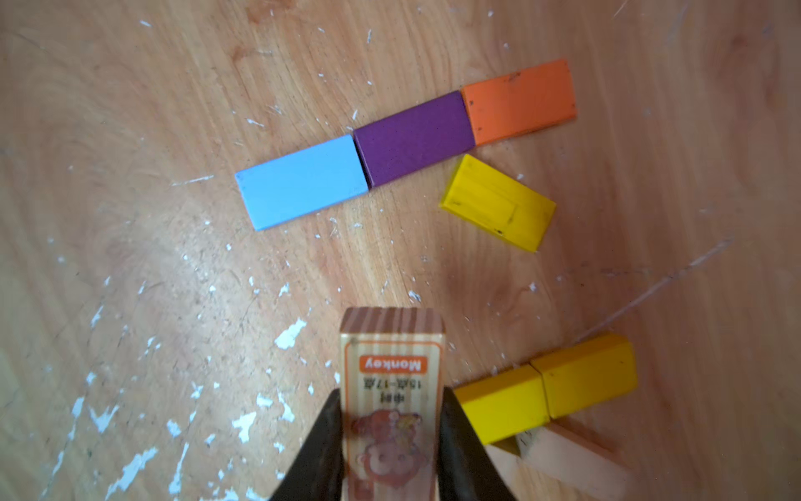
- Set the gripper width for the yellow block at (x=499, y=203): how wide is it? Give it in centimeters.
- 3.1 cm.
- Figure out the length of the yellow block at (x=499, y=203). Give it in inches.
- 2.5 in.
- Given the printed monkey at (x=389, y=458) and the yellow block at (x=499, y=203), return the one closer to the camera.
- The printed monkey.
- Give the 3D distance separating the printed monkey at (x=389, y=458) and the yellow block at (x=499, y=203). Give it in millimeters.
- 125 mm.
